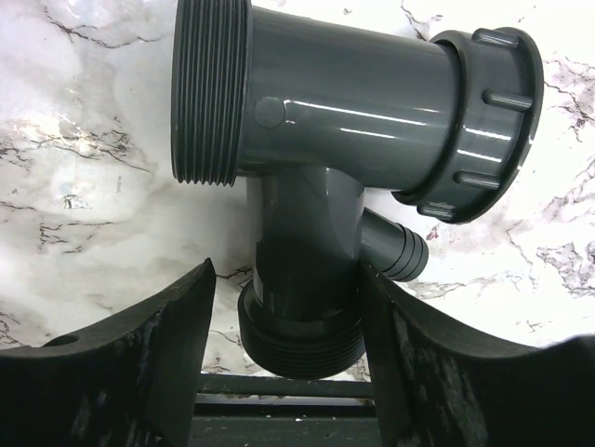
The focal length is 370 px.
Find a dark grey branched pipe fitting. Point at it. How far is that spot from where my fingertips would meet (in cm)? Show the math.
Where the fingertips would meet: at (285, 273), depth ≈ 14.9 cm
Dark grey branched pipe fitting: at (319, 111), depth ≈ 9.9 cm
Forward = object depth - fingertip depth = 9.9 - 14.9 = -5.0 cm
Right of the fingertips ≈ 1.1 cm
Down from the fingertips ≈ -5.1 cm
Straight-line distance = √(forward² + right² + down²) = √((-5.0)² + 1.1² + (-5.1)²) = 7.2 cm
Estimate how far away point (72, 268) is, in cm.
15.5
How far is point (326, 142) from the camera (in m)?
0.104
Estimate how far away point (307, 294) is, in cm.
12.6
